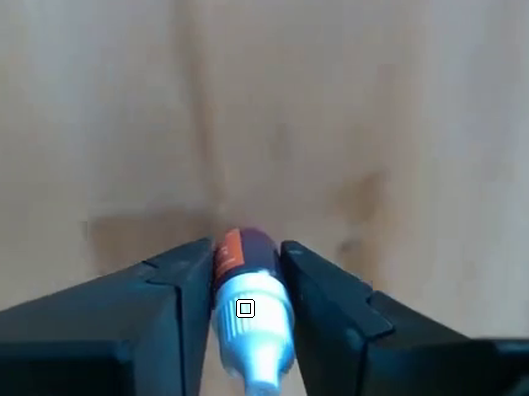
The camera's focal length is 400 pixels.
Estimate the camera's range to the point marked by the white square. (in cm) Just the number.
8.0
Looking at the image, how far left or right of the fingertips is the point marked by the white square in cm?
0.4 to the left
